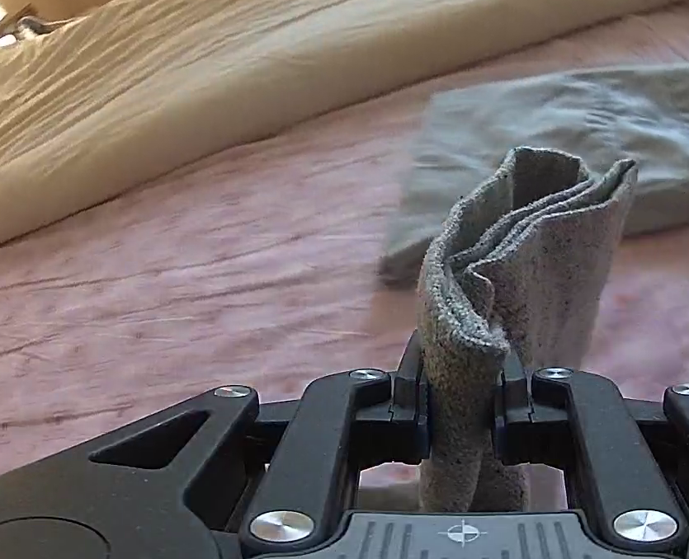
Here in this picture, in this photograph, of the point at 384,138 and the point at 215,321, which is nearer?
the point at 215,321

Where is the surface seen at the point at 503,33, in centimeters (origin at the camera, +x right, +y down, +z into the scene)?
(17.7, -28.2, 64.8)

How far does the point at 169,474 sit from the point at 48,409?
54.5cm

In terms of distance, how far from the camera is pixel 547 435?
0.091 meters

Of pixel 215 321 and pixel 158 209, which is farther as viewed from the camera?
pixel 158 209

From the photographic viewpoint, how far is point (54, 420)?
52.3 centimetres

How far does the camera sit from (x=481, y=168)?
496 millimetres

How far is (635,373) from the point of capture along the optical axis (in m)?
0.343

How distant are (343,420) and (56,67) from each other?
1.336 meters

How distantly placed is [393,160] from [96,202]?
436 millimetres

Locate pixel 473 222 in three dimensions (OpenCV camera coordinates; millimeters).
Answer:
(30, -13, 141)

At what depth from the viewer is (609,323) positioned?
0.374 metres

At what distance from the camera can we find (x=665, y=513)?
0.057m

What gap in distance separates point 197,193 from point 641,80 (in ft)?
1.633

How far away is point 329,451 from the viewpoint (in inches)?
3.09

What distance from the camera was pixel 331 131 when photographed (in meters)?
0.685
